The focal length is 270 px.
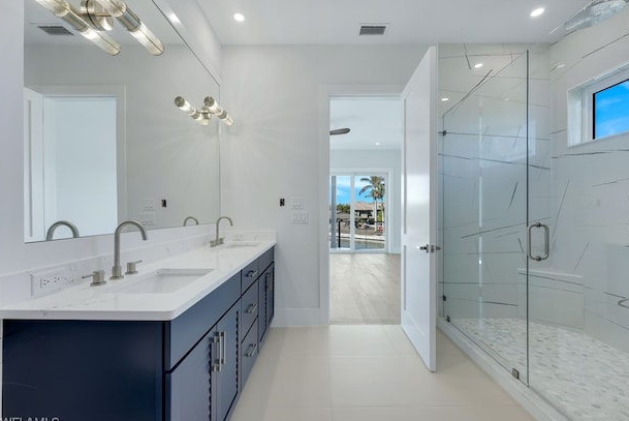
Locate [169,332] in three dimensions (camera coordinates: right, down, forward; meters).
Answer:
(-0.46, 0.39, 0.88)

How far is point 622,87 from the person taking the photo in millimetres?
2195

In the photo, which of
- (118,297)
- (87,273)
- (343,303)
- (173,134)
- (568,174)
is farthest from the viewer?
(343,303)

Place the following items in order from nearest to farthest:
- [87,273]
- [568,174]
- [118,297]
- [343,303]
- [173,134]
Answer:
[118,297] → [87,273] → [173,134] → [568,174] → [343,303]

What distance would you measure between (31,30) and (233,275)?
4.21ft

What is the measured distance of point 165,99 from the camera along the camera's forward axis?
1910 millimetres

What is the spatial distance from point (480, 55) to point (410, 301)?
8.45ft

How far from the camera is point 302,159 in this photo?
2.82m

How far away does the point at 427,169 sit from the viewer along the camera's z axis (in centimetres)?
203

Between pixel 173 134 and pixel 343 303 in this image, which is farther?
pixel 343 303

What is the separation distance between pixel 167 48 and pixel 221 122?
87 cm

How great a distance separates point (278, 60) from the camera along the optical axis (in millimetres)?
2834

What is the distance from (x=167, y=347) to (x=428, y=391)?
1.67m

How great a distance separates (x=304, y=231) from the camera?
2.82 meters

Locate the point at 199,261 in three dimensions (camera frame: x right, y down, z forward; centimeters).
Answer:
(-72, 32, 175)

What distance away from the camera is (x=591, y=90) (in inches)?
96.2

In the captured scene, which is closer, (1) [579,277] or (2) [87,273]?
(2) [87,273]

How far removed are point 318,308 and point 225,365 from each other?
1529mm

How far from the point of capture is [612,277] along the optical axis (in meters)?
2.06

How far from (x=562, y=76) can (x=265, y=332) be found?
3.59 m

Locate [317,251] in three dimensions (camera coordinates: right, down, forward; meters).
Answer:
(0.03, 0.43, 2.81)

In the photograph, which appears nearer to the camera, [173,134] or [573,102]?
[173,134]

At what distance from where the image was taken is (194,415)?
104 cm
